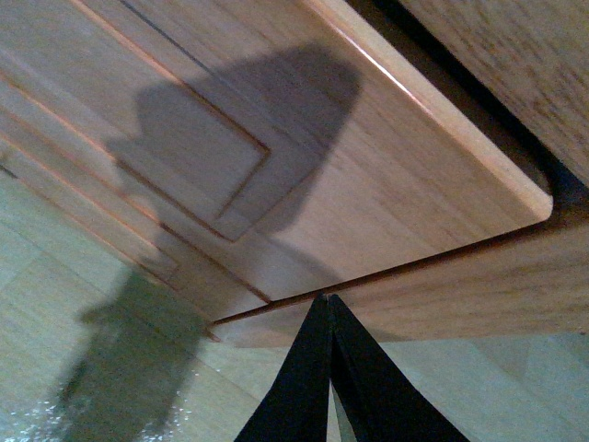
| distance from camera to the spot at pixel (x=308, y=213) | 0.117 m |
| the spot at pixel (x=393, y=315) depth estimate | 0.146 m |
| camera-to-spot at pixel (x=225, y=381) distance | 0.537 m |
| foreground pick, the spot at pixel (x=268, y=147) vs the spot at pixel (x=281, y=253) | the spot at pixel (x=268, y=147) |
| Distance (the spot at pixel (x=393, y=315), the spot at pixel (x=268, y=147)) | 0.086 m |
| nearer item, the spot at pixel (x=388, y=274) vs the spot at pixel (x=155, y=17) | the spot at pixel (x=155, y=17) |
